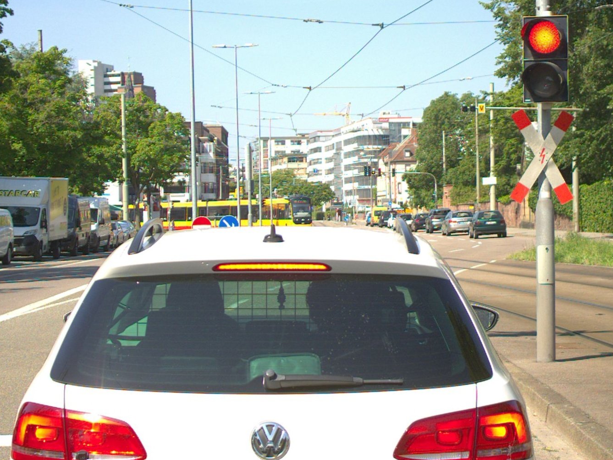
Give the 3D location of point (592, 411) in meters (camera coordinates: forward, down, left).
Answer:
(10.50, 1.20, -1.92)

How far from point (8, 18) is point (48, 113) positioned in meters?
8.72

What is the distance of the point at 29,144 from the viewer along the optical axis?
72168 mm

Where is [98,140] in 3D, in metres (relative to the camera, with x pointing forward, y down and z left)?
(74.57, -4.23, 9.85)

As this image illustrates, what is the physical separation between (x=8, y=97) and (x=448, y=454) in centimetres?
5301

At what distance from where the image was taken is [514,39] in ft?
201

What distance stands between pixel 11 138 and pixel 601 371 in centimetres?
5448

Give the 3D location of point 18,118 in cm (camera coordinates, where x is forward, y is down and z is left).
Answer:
(6549, -460, 1199)

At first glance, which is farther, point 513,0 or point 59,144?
point 59,144

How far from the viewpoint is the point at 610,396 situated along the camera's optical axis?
11.4m

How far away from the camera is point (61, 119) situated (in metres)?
63.7

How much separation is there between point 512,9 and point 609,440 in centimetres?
5479

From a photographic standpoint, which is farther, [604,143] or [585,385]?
[604,143]

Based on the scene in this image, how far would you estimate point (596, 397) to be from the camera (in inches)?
443

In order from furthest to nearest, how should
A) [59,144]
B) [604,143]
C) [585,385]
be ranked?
[59,144], [604,143], [585,385]

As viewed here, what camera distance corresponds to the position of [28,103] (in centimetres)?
6361

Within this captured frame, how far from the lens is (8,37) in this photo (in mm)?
57184

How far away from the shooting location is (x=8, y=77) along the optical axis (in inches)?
2204

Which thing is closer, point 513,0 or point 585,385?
point 585,385

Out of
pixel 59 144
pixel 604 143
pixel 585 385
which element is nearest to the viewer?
pixel 585 385

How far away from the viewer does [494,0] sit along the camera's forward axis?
63.0 m

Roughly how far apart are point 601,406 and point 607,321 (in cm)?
829

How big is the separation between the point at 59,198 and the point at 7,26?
23.8 ft
